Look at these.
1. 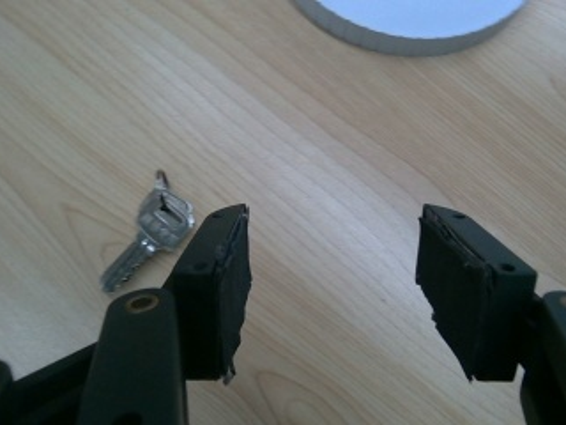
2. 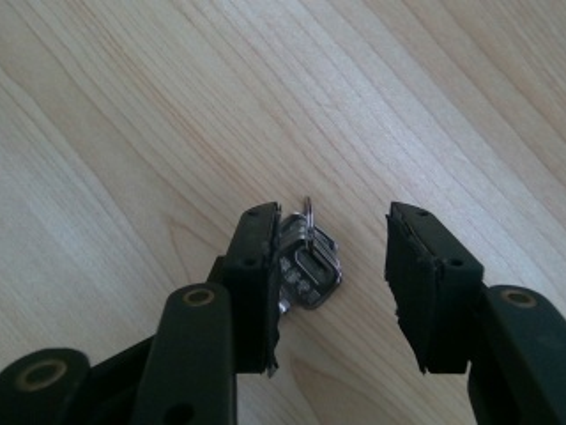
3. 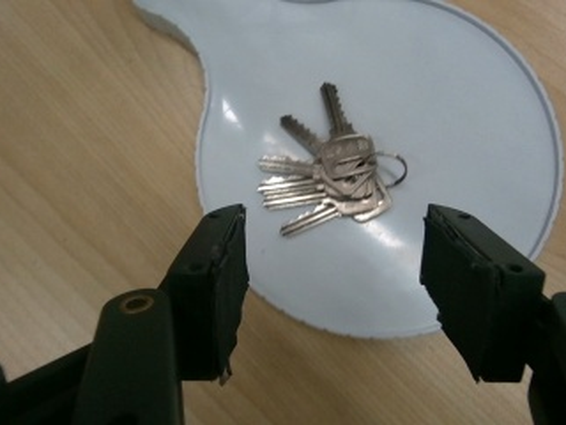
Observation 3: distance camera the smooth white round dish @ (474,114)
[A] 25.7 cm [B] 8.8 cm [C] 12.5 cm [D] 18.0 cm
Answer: D
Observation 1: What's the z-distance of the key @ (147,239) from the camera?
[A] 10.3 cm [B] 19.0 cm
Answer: B
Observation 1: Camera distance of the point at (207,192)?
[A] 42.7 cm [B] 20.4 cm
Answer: B
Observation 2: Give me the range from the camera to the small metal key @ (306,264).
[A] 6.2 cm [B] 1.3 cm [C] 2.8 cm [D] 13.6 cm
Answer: D
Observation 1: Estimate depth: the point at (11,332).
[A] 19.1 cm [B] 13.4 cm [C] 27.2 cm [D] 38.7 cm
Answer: A
